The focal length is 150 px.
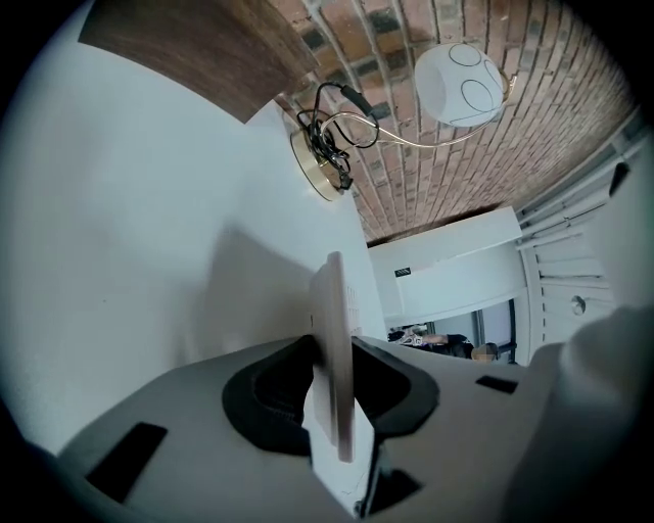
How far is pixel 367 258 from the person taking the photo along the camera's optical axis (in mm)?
445

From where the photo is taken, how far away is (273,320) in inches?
4.33

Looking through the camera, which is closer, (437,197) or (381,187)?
(381,187)

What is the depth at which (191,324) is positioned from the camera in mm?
61

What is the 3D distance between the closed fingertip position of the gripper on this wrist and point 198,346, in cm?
9.1

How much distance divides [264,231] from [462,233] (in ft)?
4.61

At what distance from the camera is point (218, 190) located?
92 mm

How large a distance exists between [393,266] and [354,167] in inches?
38.54

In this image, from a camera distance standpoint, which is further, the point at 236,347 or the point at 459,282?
the point at 459,282

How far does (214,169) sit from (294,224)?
9.6 cm

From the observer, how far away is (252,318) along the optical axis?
95 mm

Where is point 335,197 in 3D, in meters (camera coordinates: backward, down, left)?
(-0.282, -0.120, -0.014)

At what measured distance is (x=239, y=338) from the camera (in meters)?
0.08

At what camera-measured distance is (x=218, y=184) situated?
92 millimetres

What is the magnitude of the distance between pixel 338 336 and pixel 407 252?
1271 mm

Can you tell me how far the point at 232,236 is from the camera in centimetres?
9.7

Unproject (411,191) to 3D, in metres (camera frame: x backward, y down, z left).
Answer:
(-0.619, -0.315, -0.377)

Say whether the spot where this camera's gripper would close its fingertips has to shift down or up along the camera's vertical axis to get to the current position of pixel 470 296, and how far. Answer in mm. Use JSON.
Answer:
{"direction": "down", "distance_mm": 424}

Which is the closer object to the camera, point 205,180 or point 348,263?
point 205,180

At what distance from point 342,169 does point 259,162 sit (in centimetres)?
16.1

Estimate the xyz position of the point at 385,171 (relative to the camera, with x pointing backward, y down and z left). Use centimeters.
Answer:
(-46.5, -30.6, -19.5)

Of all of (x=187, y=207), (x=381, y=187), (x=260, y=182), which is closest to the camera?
(x=187, y=207)

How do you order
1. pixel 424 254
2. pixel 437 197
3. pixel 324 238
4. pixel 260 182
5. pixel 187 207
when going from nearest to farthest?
pixel 187 207, pixel 260 182, pixel 324 238, pixel 437 197, pixel 424 254

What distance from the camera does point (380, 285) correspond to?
1.26m

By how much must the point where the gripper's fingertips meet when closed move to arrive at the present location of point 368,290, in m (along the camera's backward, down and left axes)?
(-0.259, 0.021, -0.090)

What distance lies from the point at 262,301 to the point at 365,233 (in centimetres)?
107.8

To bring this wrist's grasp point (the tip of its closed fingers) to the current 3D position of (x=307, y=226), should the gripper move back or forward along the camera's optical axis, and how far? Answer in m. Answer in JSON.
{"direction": "forward", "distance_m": 0.083}
